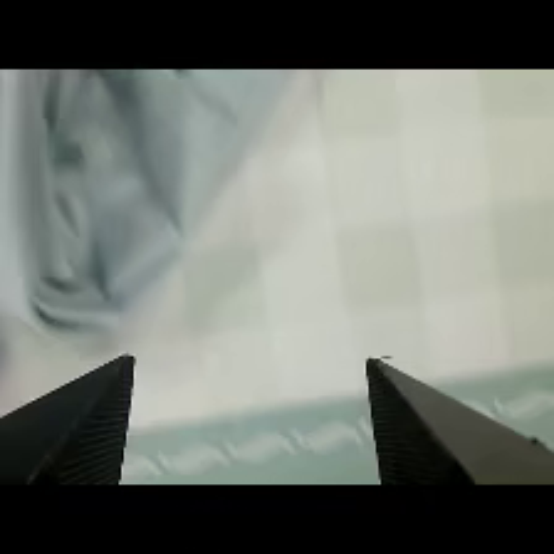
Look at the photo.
Prompt: What distance separates point 181,95 from the camera?
Response: 28.1 cm

Prompt: What distance separates point 320,305 from the camera?
Response: 29.6 cm

Prompt: What distance separates point 322,122 from the camera?
Response: 28.5 cm

Prompt: What distance separates point 43,275 from the camera?
Response: 29.1 cm

Prompt: What distance separates point 147,270 from the camera?
Response: 29.2 cm

Prompt: What distance separates point 322,302 from the camera?
Response: 29.6 cm

Prompt: Less than 70 cm from the camera: is that where point 283,263 is?
Response: Yes

